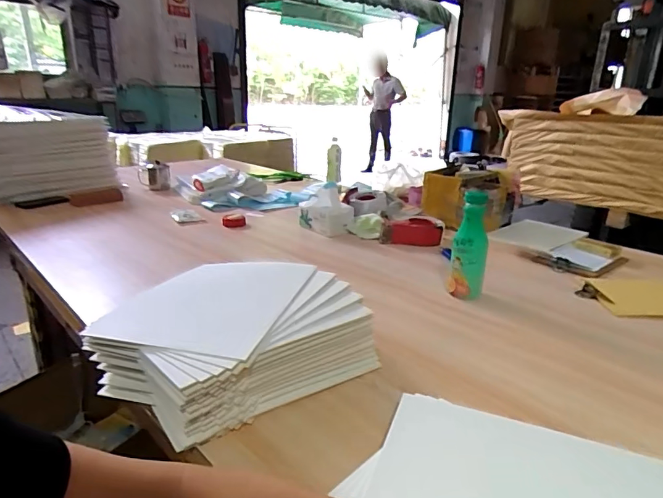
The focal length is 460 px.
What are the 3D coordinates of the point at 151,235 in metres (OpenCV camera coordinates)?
(-0.488, -0.036, 1.239)

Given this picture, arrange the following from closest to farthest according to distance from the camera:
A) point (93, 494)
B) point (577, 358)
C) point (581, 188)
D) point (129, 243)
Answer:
point (93, 494), point (577, 358), point (129, 243), point (581, 188)

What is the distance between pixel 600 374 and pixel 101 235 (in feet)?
3.82

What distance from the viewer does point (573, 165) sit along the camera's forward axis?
2233mm

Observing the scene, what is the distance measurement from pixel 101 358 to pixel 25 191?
1.18 meters

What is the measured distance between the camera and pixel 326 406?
1.920 feet

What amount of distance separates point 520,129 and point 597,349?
1946 mm

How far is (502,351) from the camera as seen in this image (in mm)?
717

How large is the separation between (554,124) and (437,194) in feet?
4.09

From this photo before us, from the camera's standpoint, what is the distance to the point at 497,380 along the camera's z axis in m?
0.64

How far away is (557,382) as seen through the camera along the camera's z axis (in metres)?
0.64

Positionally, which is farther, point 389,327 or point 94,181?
point 94,181

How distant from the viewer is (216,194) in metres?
1.57

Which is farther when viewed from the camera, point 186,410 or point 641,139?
point 641,139

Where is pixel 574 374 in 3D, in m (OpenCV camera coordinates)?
(0.349, 0.181, 0.657)

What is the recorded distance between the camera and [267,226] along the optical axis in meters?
1.33

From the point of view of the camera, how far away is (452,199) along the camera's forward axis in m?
1.33

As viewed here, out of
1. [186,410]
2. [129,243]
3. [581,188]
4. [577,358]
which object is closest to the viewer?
[186,410]

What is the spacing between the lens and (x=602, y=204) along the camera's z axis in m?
2.18

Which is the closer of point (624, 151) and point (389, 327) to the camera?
point (389, 327)

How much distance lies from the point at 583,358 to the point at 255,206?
1.11 meters

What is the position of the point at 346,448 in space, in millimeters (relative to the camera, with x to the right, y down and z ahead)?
(16, 219, 502)

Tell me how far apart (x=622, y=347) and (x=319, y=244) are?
2.267 ft
